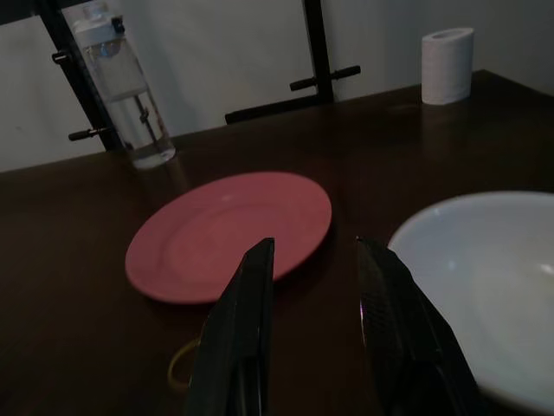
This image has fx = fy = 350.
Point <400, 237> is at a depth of 0.237 metres.
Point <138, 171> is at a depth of 0.564 metres.
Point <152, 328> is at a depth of 0.263 metres.
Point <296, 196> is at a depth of 0.355 metres.
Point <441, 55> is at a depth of 0.476 metres.
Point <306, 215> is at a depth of 0.322 metres.
